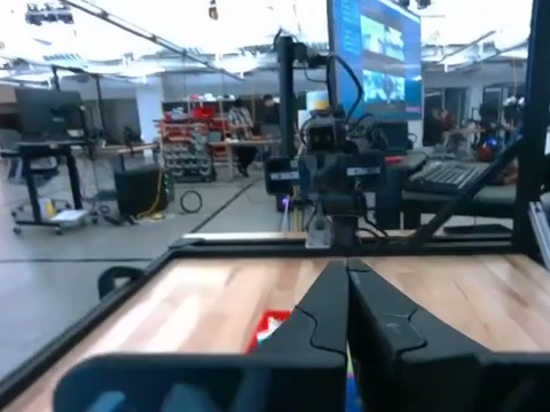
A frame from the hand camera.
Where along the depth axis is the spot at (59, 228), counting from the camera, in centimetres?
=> The camera is 436 centimetres from the spot at (59, 228).
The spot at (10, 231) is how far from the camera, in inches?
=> I'd estimate 172 inches.
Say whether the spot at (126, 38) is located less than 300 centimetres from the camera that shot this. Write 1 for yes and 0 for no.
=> 0
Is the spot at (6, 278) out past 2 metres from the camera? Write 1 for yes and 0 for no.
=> 1
